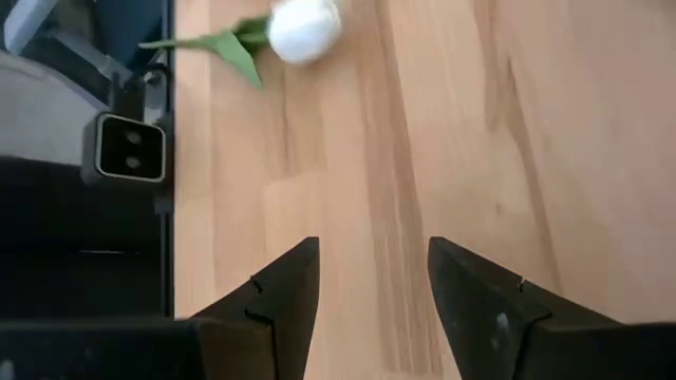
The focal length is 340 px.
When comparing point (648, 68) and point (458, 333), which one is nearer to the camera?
point (458, 333)

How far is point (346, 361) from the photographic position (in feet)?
0.526

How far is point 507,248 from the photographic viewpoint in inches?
5.14

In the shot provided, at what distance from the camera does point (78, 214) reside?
0.604 meters

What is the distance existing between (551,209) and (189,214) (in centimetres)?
21.7

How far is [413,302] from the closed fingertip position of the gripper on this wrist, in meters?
0.052

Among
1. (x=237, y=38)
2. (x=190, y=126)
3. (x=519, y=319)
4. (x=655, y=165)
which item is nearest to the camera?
(x=519, y=319)

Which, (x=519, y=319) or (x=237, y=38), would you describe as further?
(x=237, y=38)

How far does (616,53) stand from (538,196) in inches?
2.24

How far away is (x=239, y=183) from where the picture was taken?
0.216 meters

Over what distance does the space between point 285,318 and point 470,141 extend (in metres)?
0.111

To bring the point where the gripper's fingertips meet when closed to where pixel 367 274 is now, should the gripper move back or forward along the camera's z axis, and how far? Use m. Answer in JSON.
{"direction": "forward", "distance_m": 0.052}

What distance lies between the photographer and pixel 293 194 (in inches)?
7.52

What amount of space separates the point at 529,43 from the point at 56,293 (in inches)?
28.64

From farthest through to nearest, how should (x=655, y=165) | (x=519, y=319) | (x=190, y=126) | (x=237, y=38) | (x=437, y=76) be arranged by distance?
(x=190, y=126), (x=237, y=38), (x=437, y=76), (x=655, y=165), (x=519, y=319)

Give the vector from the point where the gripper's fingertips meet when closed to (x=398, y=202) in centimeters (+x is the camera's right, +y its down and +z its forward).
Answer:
(1.7, -1.4, 4.8)

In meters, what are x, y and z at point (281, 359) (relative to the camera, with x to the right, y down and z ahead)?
(-0.011, 0.032, 0.064)

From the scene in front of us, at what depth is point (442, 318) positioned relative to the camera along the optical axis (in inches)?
3.73

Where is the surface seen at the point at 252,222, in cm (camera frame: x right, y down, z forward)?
(-5.2, 1.8, 20.6)

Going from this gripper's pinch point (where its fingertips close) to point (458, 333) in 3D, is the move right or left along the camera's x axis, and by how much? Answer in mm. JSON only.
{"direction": "right", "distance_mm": 19}

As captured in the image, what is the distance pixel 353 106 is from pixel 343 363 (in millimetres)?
127

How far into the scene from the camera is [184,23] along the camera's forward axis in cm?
27.5

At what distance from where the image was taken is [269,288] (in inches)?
2.73

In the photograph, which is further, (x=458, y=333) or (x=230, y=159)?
(x=230, y=159)

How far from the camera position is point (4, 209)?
525 millimetres

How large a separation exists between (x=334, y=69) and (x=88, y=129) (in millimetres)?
171

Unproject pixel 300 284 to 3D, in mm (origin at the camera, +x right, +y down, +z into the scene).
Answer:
(-9, 21, 77)
